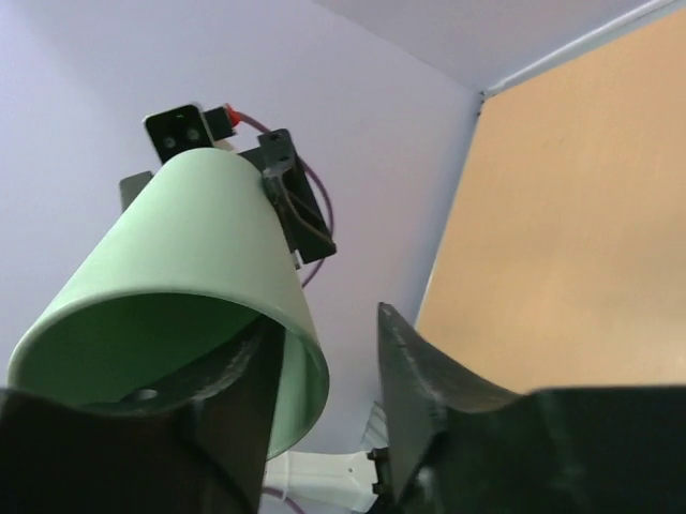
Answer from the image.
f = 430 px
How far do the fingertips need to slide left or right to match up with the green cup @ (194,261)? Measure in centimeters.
Left 3.3 centimeters.

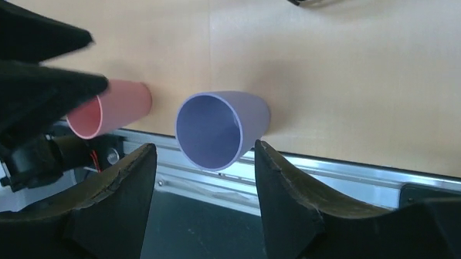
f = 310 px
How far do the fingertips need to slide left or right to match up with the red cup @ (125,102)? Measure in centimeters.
Left 11.4 centimeters.

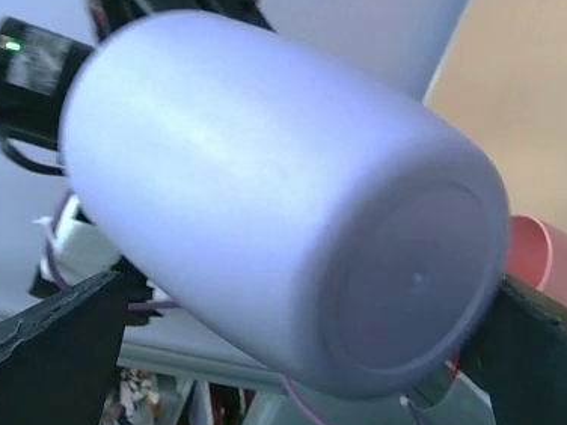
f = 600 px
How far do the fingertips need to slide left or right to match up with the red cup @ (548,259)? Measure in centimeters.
Right 17.2 centimeters.

